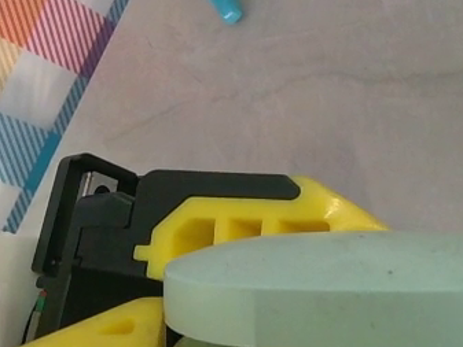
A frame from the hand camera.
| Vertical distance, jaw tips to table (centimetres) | 28.4 |
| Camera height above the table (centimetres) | 36.0 |
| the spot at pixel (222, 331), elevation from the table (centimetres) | 30.2 |
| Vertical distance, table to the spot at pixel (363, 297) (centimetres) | 29.9 |
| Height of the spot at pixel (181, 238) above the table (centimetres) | 27.2 |
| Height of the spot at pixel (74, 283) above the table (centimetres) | 27.7 |
